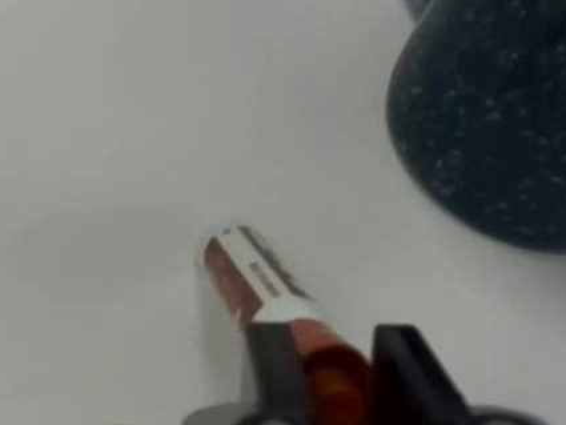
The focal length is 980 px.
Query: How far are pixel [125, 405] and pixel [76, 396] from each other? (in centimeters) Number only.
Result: 1.3
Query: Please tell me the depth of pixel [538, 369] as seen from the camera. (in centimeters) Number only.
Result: 29.6
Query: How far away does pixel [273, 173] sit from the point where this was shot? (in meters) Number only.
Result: 0.309
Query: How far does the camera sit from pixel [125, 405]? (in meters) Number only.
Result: 0.248
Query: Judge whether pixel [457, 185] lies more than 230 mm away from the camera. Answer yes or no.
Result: Yes
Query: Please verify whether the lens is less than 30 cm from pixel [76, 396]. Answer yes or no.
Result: Yes
